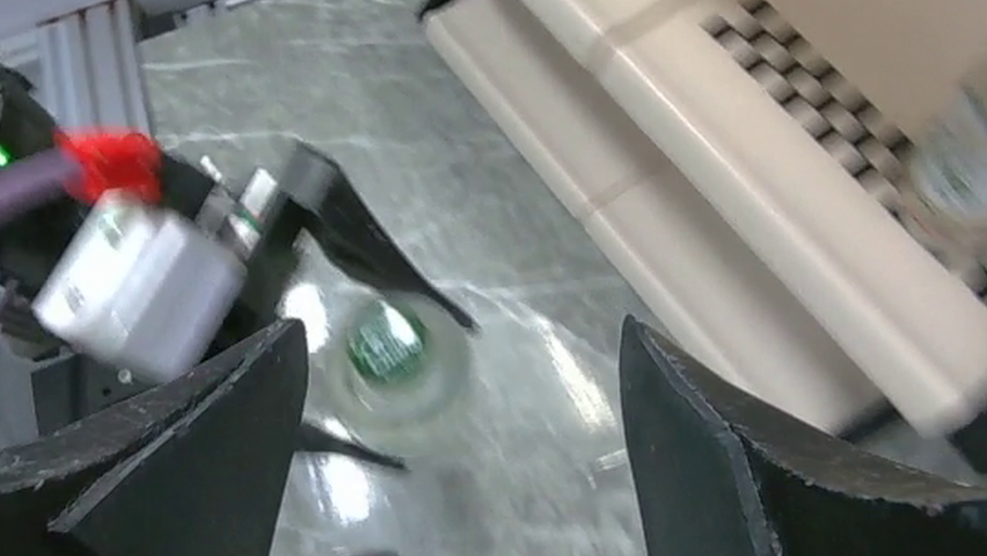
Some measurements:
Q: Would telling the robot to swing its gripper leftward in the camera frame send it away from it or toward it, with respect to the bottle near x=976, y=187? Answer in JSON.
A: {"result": "away from it"}
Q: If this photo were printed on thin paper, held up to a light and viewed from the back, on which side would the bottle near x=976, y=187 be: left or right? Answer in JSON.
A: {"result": "left"}
